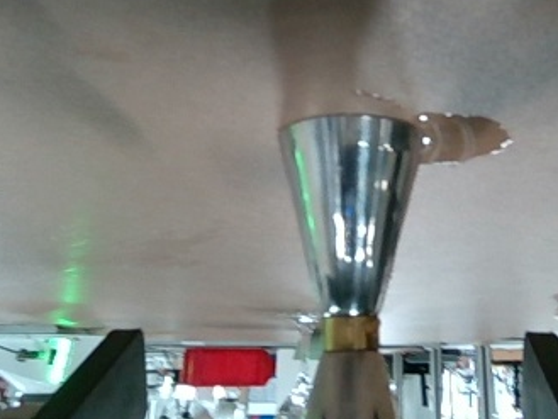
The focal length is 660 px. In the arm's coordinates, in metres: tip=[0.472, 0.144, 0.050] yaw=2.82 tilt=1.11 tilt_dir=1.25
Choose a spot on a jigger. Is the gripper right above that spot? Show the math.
Jigger: pixel (348, 217)
Where the gripper would land: (333, 349)
Gap right in the picture ≈ 0.005 m
Gap up in the picture ≈ 0.014 m
Picture right, in the arm's axes = (cos(yaw), sin(yaw)) = (cos(2.82), sin(2.82)) = (-0.949, 0.316)
Picture up, in the arm's axes = (-sin(yaw), cos(yaw)) = (-0.316, -0.949)
Move = gap right · picture right + gap up · picture up = 0.005 · (-0.949, 0.316) + 0.014 · (-0.316, -0.949) = (-0.009, -0.012) m
New position = tip + move = (0.472, 0.144) + (-0.009, -0.012) = (0.463, 0.132) m
Distance to move = √((-0.009)² + (-0.012)²) = 0.015 m
Lined up (within 0.02 m)? 0.015 < 0.02, so yes
